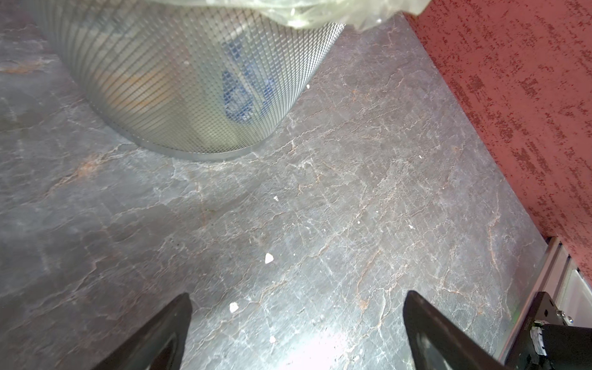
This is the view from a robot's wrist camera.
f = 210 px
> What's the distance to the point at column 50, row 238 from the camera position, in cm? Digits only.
15.5
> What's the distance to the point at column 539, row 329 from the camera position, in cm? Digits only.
31.9
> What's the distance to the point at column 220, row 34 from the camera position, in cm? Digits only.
10.1
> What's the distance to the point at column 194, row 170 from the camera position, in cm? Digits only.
21.4
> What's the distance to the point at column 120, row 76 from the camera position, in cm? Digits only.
12.9
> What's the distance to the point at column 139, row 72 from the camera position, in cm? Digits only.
12.4
